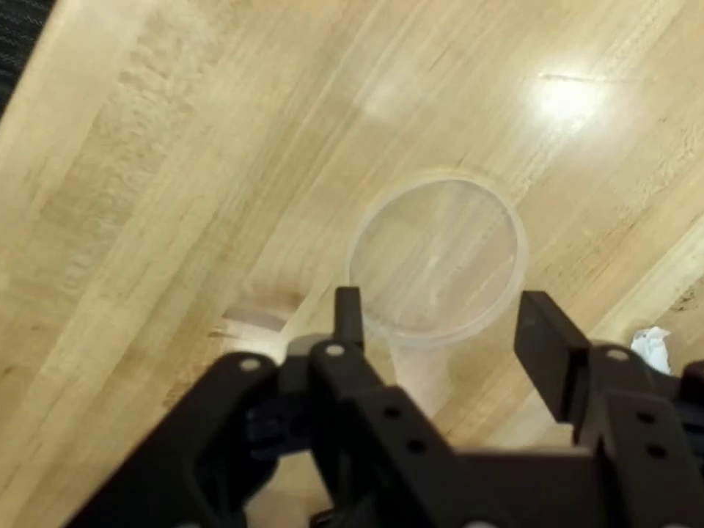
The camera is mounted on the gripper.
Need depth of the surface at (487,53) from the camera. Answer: 7.9 in
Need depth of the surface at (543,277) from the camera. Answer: 9.8 in
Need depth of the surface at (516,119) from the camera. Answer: 8.4 in
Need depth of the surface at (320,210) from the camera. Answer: 8.7 in
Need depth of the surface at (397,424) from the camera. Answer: 3.6 in
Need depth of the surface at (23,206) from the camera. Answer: 8.0 in
